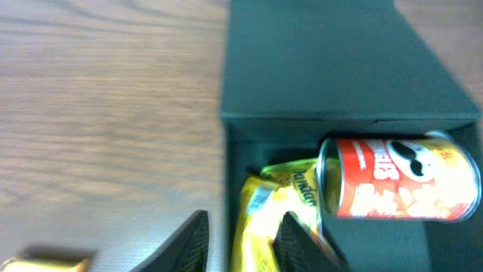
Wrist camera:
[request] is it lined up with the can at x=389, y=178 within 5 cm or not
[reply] No
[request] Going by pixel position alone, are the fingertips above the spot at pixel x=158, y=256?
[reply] Yes.
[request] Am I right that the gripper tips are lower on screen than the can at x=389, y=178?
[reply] Yes.
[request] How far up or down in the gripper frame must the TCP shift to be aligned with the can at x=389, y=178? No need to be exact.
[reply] Down by 4 cm.
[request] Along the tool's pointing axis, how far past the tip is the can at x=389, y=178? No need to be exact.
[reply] Approx. 8 cm.
